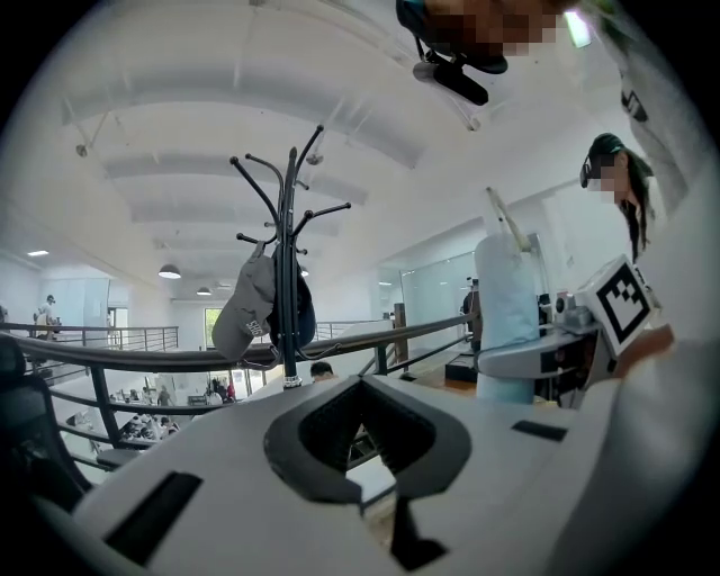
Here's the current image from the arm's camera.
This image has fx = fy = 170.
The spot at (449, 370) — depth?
Somewhere near 86.5 centimetres.
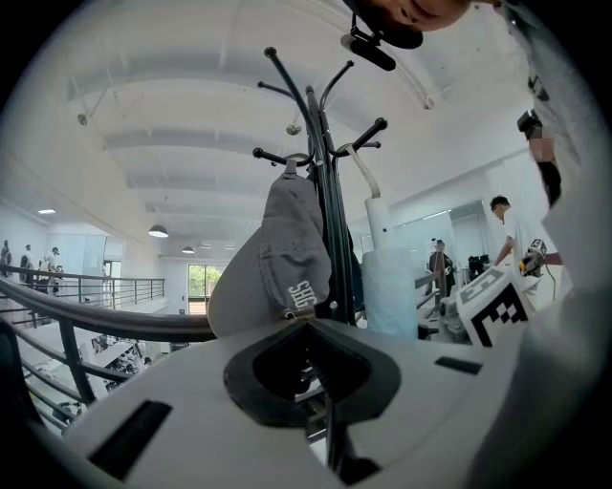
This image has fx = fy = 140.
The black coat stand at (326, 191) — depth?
Somewhere near 23.0 centimetres.
